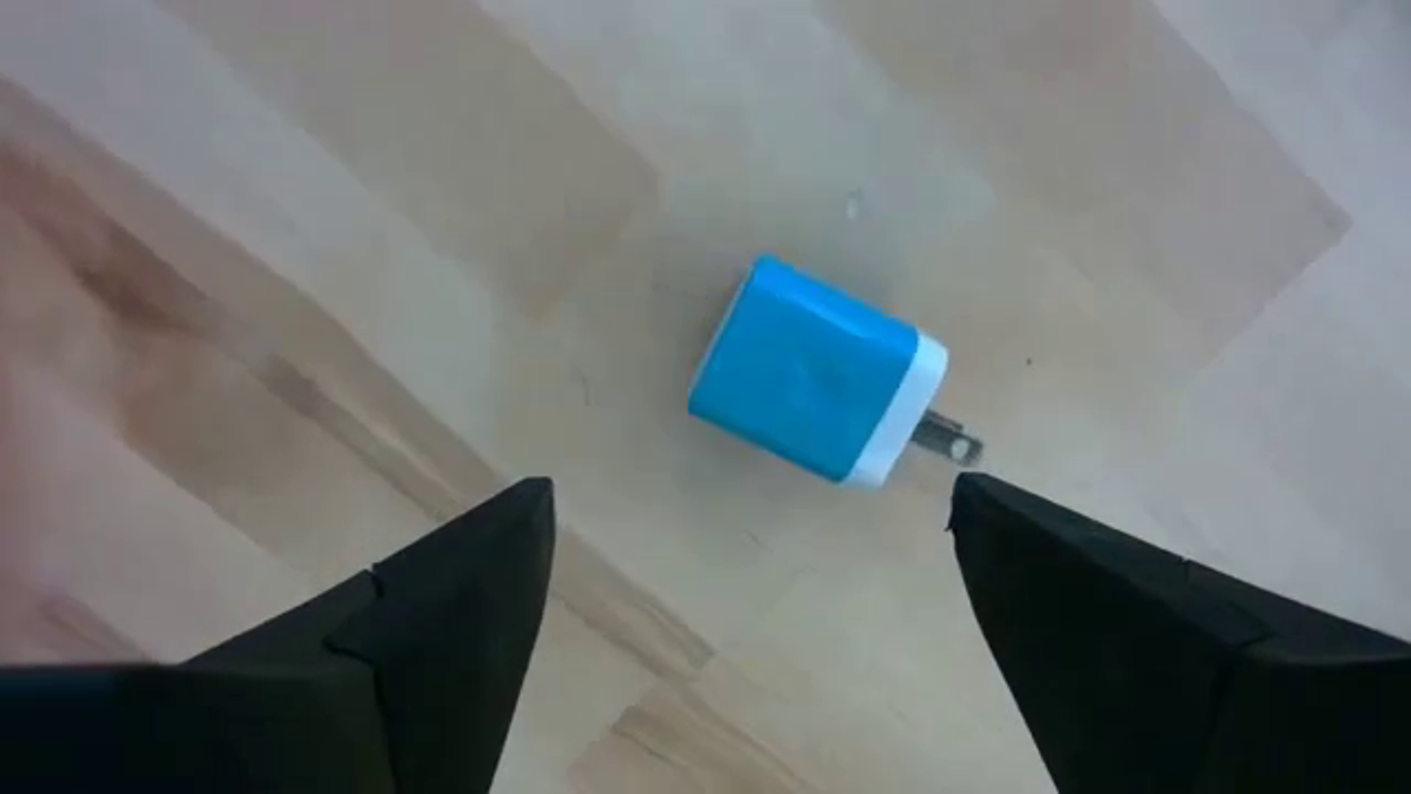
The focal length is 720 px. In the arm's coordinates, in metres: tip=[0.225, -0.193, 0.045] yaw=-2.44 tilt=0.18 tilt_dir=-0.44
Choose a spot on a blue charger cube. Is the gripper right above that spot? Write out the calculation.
Blue charger cube: pixel (821, 376)
Spot straight below the gripper: (771, 462)
Offset right in the picture ≈ 0.008 m
Offset up in the picture ≈ 0.018 m
Picture right, in the arm's axes = (cos(yaw), sin(yaw)) = (cos(-2.44), sin(-2.44)) = (-0.764, -0.645)
Picture up, in the arm's axes = (-sin(yaw), cos(yaw)) = (0.645, -0.764)
Move = offset right × picture right + offset up × picture up = 0.008 × (-0.764, -0.645) + 0.018 × (0.645, -0.764) = (0.005, -0.019) m
New position = tip + move = (0.225, -0.193) + (0.005, -0.019) = (0.230, -0.212) m
Length of the move = √(0.005² + (-0.019)²) = 0.01965 m
Lined up (within 0.02 m)? 0.01965 < 0.02, so yes
